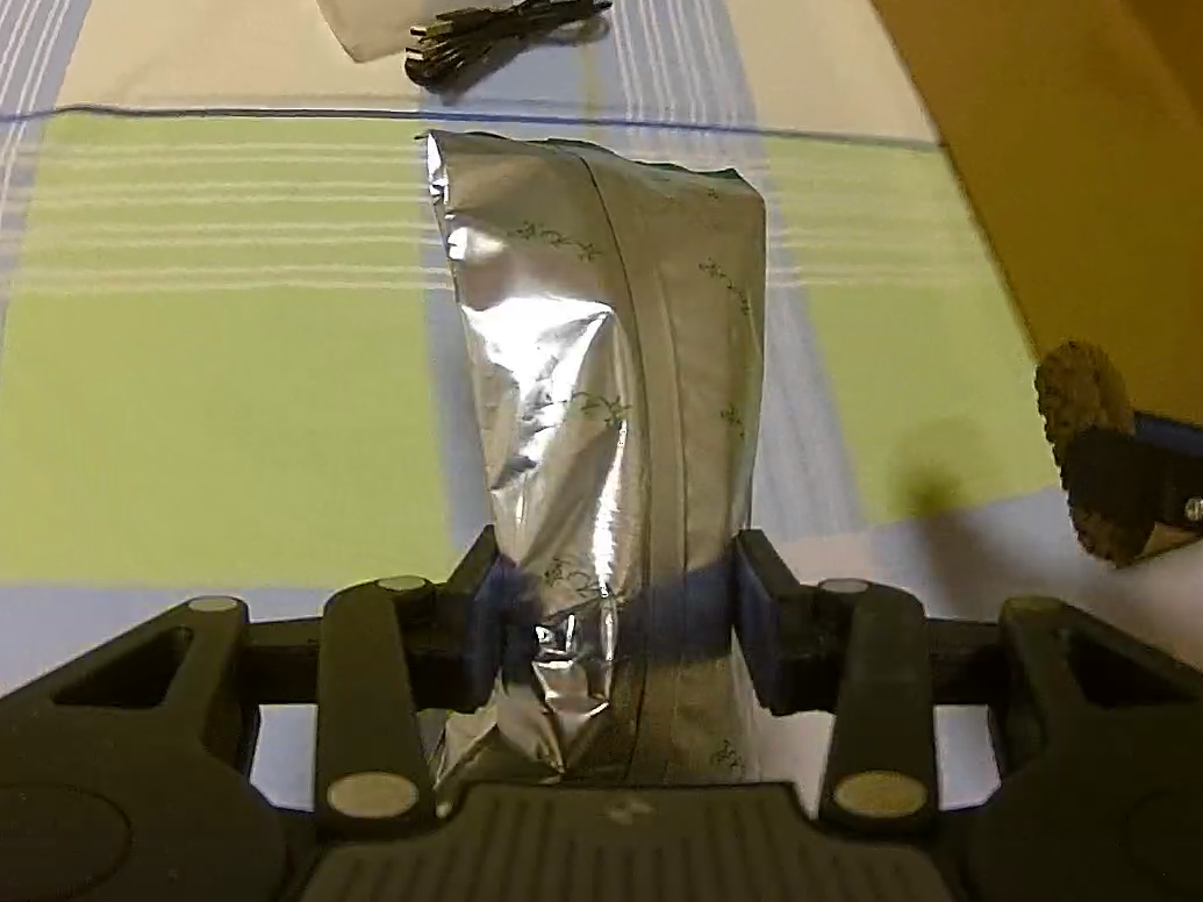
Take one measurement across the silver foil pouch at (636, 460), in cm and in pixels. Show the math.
Physical size ≈ 4.5 cm
Opposite edges: (485, 462), (753, 460)
Size in the image = √((753 - 485)² + (462 - 460)²) = 268 px
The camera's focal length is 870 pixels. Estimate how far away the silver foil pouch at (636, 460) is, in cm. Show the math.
Distance = focal length × physical size / size in the image = 870 × 4.5 / 268 = 14.6 cm
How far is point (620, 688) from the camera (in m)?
0.129
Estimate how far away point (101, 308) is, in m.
0.247
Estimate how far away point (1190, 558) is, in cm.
34.2
